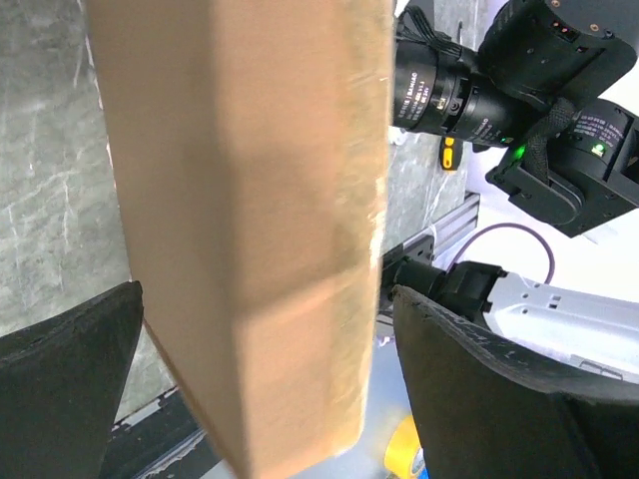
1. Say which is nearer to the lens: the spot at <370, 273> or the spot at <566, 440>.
The spot at <566, 440>.
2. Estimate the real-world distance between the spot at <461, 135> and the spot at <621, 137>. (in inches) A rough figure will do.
Around 4 inches.
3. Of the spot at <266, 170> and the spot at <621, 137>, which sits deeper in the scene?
The spot at <621, 137> is the farther one.
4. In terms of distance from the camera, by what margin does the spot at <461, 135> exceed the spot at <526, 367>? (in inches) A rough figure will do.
The spot at <461, 135> is 9 inches farther back.
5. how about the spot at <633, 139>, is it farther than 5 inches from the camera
Yes.
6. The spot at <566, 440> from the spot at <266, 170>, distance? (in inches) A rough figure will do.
roughly 4 inches
